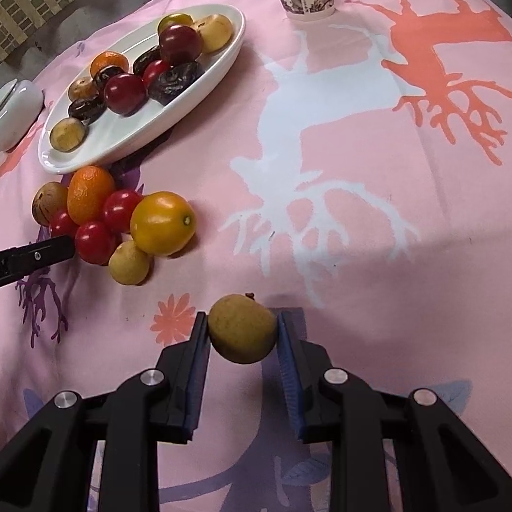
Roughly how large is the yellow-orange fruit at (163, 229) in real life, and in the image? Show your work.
Physical span ~ 3.6 cm
Endpoints: (163, 191), (163, 256)
Span in pixels = 256 - 191 = 65 px
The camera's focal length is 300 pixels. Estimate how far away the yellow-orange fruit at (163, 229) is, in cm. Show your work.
Distance = focal length * physical span / span in pixels = 300 * 3.6 / 65 = 16.6 cm
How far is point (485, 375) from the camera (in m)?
0.094
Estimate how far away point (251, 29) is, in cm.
25.0
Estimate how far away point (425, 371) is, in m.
0.108
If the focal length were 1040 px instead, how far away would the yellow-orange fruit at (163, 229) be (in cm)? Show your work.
Distance = focal length * physical span / span in pixels = 1040 * 3.6 / 65 = 57.6 cm
